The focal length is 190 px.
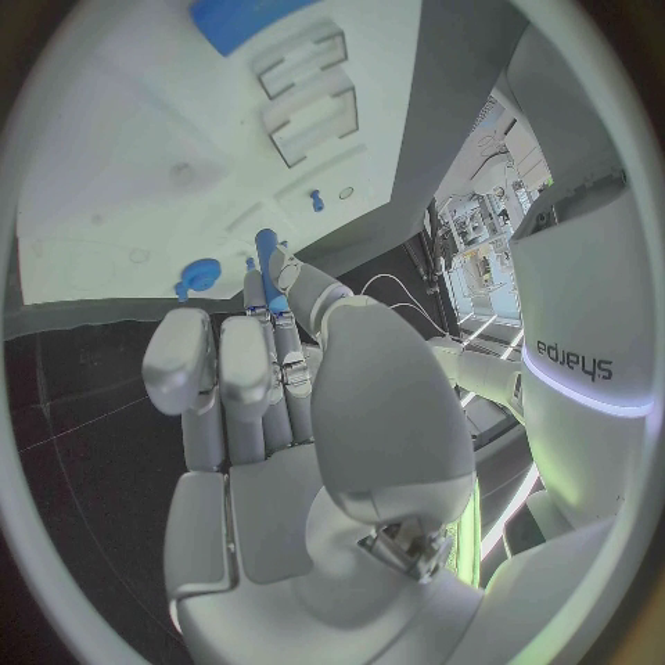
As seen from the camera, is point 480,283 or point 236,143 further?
point 480,283

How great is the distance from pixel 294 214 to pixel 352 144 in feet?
0.34

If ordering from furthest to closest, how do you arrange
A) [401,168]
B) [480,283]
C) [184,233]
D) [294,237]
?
[480,283]
[294,237]
[401,168]
[184,233]

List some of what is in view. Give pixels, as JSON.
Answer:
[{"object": "short blue peg", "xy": [266, 247]}]

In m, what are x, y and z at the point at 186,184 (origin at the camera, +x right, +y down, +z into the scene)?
(-0.114, -0.096, 0.109)

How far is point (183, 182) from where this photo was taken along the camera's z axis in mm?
105

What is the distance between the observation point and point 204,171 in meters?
0.11

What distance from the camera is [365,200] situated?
27.3cm

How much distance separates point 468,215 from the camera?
8.433 ft

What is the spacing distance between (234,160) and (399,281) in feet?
2.35

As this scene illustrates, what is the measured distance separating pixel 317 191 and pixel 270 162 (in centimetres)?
7.3

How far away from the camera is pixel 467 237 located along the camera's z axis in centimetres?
268.6

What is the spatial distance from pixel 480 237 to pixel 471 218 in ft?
1.06

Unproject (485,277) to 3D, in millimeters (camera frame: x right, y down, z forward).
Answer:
(2779, -757, 2494)

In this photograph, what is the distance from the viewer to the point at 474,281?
2.70 meters

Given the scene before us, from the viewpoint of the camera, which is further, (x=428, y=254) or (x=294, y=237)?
(x=428, y=254)

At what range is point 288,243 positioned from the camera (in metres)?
0.30

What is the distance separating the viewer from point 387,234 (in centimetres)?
50.2
